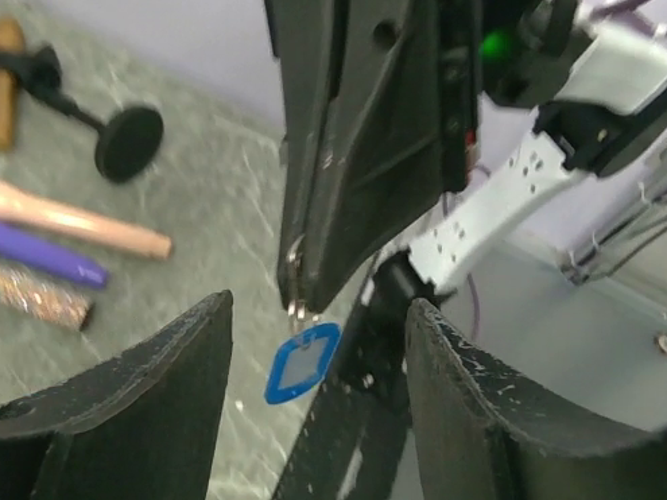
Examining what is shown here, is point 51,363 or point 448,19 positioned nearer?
point 448,19

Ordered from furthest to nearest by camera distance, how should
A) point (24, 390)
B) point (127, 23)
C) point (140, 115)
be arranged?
point (127, 23) > point (140, 115) > point (24, 390)

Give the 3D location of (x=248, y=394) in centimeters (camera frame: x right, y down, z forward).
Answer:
(-9.6, 16.3, 66.3)

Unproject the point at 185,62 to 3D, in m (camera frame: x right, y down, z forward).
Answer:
(-0.240, -0.304, 0.939)

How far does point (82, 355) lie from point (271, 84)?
50.0 cm

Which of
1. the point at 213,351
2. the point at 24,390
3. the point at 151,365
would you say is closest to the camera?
the point at 151,365

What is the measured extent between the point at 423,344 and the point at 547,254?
88.8 cm

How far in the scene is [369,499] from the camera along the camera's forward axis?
2.070ft

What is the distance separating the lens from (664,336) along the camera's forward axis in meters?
0.912

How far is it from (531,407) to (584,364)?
83.7 cm

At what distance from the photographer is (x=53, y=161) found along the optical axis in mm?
763

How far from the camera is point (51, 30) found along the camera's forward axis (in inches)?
35.41

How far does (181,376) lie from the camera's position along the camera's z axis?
0.324ft

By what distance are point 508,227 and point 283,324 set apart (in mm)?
299

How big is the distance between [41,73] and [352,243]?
0.782m

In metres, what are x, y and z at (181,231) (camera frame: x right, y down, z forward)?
(-0.198, -0.025, 0.761)

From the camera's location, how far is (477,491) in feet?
0.222

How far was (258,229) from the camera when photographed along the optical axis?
79.9 cm

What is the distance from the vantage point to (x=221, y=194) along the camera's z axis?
813 millimetres

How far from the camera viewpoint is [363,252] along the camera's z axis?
0.180 metres

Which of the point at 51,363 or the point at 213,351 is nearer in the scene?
the point at 213,351

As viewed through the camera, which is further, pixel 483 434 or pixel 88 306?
pixel 88 306

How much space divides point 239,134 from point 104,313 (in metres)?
0.356
